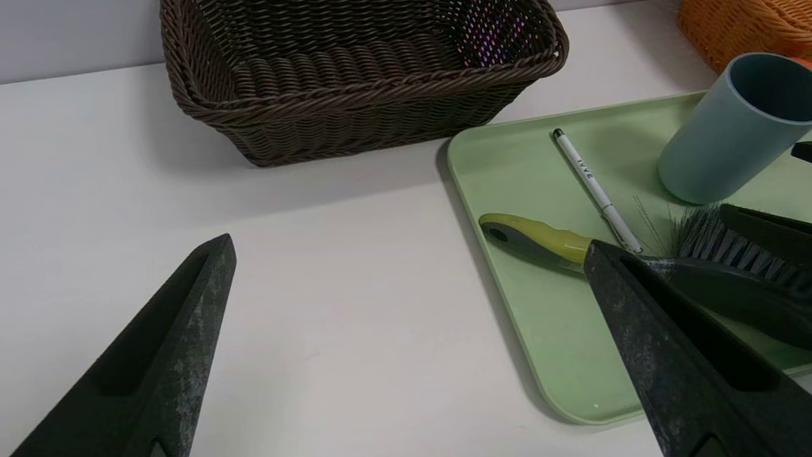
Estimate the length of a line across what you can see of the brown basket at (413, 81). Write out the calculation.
True size ≈ 26.2 cm
Edge pixels: (171, 83), (531, 83)
Size in pixels = 531 - 171 = 360 px
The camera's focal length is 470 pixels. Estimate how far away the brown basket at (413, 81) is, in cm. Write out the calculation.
Depth = focal length * true size / size in pixels = 470 * 26.2 / 360 = 34.2 cm
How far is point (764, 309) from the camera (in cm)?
32.9
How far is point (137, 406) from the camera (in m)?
0.07
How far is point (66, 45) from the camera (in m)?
0.44
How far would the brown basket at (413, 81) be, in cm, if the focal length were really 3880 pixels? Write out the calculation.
Depth = focal length * true size / size in pixels = 3880 * 26.2 / 360 = 282.4 cm
